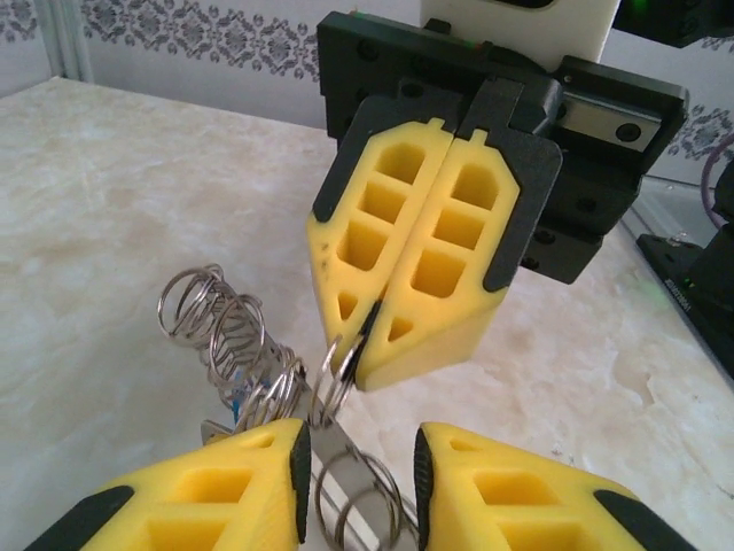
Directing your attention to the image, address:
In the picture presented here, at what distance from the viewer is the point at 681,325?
366 millimetres

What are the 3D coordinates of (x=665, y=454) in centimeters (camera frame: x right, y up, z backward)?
(17.9, -10.2, -26.0)

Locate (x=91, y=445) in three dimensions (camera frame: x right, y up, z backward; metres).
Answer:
(-0.126, -0.078, -0.210)

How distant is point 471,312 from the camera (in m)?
0.100

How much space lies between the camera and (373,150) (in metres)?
0.113

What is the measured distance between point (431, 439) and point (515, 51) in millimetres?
107

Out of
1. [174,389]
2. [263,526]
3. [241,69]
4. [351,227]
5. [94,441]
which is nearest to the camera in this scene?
[263,526]

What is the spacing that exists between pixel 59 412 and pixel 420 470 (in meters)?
0.207

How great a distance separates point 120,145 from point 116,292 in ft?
0.775

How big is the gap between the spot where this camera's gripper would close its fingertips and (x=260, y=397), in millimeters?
33

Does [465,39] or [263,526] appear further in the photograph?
[465,39]

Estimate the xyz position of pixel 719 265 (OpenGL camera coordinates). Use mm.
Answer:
(299, 11, -369)

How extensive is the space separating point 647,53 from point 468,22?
0.583 metres

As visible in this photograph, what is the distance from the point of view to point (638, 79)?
0.388ft

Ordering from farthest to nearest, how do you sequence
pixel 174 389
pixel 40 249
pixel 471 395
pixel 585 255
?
pixel 40 249 > pixel 471 395 > pixel 174 389 > pixel 585 255

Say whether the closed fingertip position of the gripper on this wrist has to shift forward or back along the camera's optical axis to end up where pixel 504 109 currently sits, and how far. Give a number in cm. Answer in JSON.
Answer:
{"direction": "forward", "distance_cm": 1.8}

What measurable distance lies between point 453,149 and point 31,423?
9.09 inches

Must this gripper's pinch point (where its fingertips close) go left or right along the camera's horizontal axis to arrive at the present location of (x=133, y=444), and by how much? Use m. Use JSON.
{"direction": "left", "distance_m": 0.109}

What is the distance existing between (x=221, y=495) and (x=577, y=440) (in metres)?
0.243

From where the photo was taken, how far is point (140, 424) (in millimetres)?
223

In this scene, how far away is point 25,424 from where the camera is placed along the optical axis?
213 mm

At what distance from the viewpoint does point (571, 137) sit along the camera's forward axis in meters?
0.130

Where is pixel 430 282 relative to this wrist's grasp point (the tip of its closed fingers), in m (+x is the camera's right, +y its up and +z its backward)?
(0.016, 0.033, -0.016)

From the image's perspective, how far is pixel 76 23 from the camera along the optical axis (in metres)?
0.611

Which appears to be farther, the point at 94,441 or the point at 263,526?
the point at 94,441

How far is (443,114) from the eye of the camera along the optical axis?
11.5 centimetres

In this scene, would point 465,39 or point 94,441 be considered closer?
point 465,39
